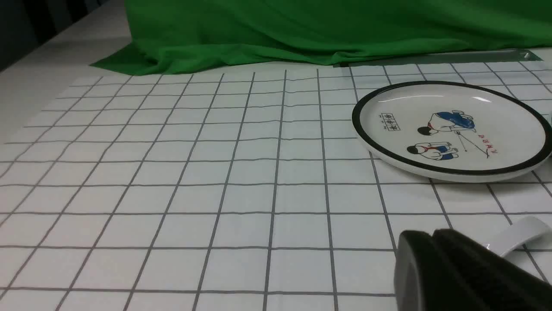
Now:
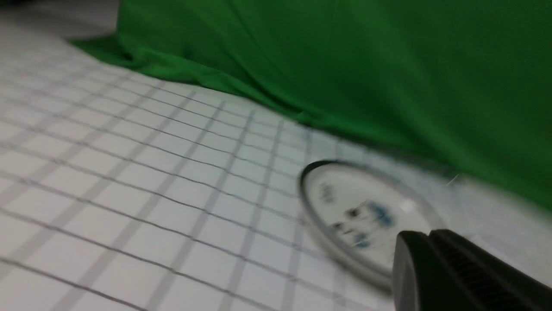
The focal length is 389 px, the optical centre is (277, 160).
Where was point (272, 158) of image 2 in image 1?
[321, 109]
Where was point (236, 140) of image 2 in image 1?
[279, 105]
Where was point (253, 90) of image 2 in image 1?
[279, 49]
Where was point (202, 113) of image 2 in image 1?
[238, 92]
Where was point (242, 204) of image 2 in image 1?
[307, 164]
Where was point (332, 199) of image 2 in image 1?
[396, 125]
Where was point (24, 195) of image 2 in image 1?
[109, 224]
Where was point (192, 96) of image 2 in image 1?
[223, 79]
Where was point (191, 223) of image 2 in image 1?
[268, 199]
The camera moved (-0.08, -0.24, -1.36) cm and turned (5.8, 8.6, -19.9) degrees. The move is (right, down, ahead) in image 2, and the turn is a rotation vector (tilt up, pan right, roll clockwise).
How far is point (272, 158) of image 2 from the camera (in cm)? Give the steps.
Same point in image 1: (321, 109)
Lens distortion: small
Without the rotation = (321, 109) rotated by (-5.8, -8.6, 19.9) degrees = (271, 156)
Shift in y = 156 - 158 = -2 px, too small to triangulate
Depth by eye ~ 48.8 cm
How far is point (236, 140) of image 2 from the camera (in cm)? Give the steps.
Same point in image 1: (279, 105)
Lens distortion: small
Without the rotation = (279, 105) rotated by (-5.8, -8.6, 19.9) degrees = (233, 138)
Shift in x = 233 - 236 = -3 px, too small to triangulate
Depth by eye ~ 50.2 cm
